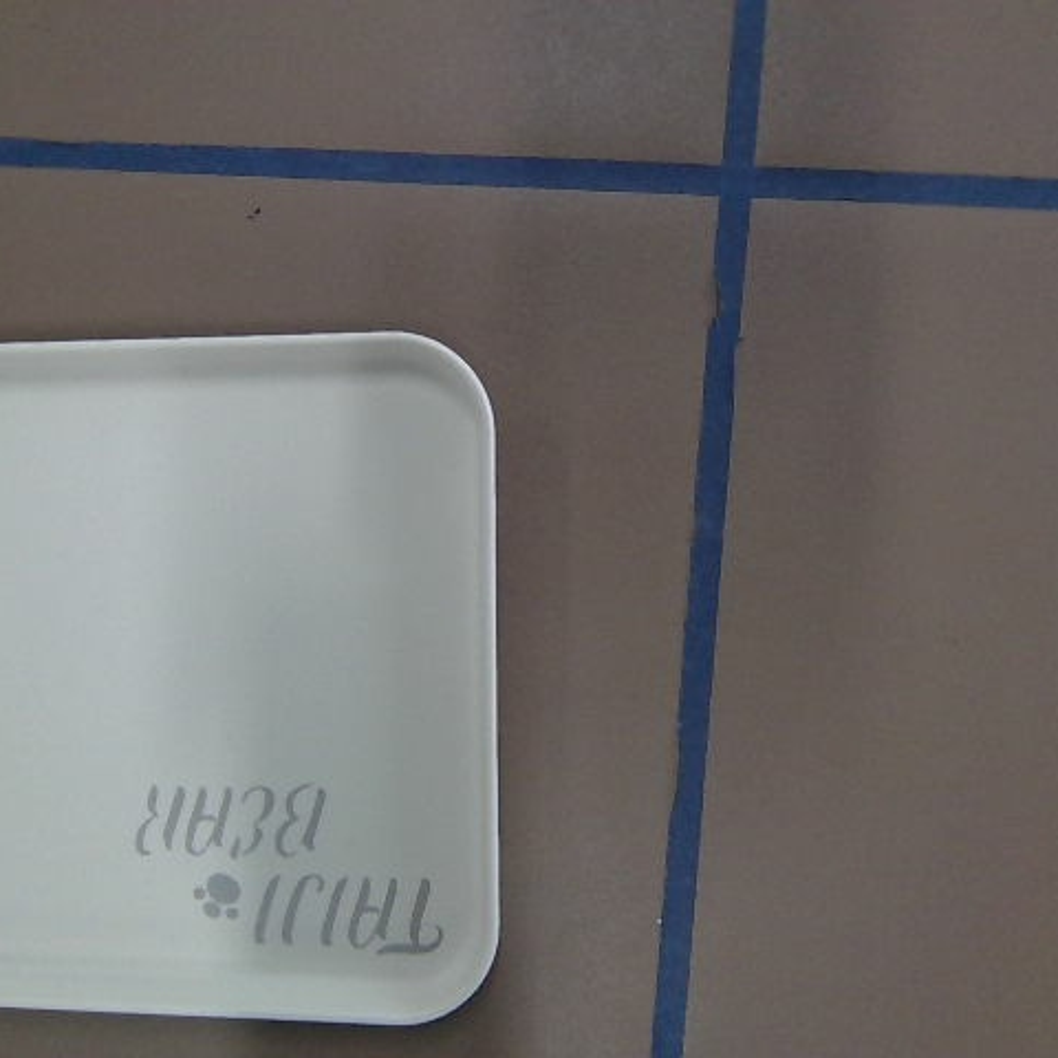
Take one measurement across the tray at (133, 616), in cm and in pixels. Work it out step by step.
Physical size ≈ 22.5 cm
Edge pixels: (133, 342), (133, 1010)
Size in the image = 1010 − 342 = 668 px
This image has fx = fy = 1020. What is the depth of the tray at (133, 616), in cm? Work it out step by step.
Depth = focal length × physical size ÷ size in the image = 1020 × 22.5 ÷ 668 = 34.4 cm
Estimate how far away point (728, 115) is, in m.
0.331
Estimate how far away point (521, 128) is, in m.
0.337
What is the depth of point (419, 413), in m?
0.337
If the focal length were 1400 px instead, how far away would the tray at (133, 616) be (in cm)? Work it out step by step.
Depth = focal length × physical size ÷ size in the image = 1400 × 22.5 ÷ 668 = 47.2 cm
